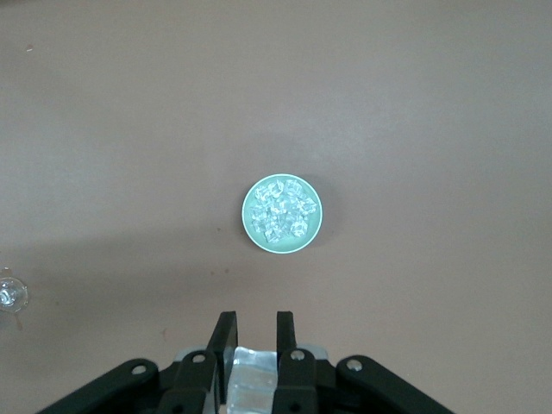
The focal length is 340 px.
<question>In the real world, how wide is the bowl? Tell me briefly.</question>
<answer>Around 0.137 meters across.</answer>
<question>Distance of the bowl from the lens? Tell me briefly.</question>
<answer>Close to 0.581 meters.</answer>
